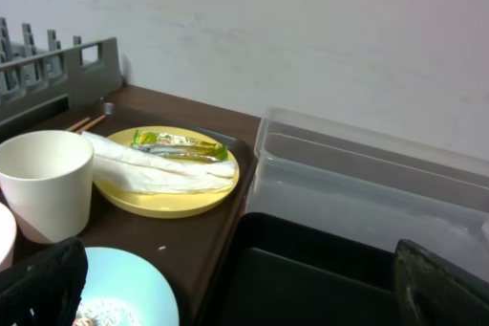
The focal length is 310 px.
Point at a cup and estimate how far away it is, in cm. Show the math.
Pixel: (41, 163)
Opposite edges: (31, 133), (76, 233)
Apparent size = √((76 - 31)² + (233 - 133)²) = 110 px
Real size ≈ 10.0 cm
Distance from the camera = focal length × real size / apparent size = 310 × 10.0 / 110 = 28.2 cm
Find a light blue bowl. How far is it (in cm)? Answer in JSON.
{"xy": [126, 279], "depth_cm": 23.8}
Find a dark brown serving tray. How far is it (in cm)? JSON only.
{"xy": [192, 236], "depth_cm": 31.8}
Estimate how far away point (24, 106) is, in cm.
40.6
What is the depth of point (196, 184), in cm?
38.1
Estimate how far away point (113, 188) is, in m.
0.34
